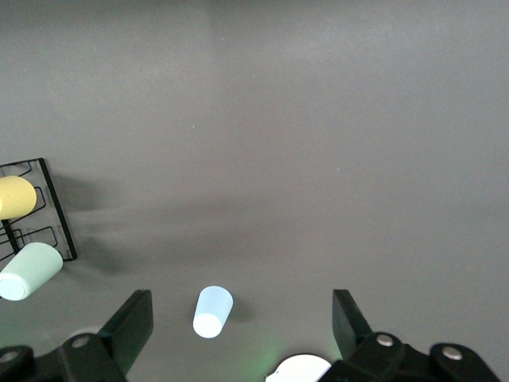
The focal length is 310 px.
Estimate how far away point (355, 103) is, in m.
0.536
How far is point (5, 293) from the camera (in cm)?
52.2
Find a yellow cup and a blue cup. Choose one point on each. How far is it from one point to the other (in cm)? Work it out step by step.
Yellow cup: pixel (16, 196), depth ≈ 52.2 cm
Blue cup: pixel (213, 311), depth ≈ 60.2 cm
Difference across the image ≈ 39.8 cm
Depth difference = 60.2 - 52.2 = 8.0 cm
Straight-line distance = sqrt(difference across the image^2 + depth difference^2) = sqrt(39.8^2 + 8.0^2) = 40.6 cm
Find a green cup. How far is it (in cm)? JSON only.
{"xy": [31, 270], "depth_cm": 53.7}
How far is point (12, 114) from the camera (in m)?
0.591
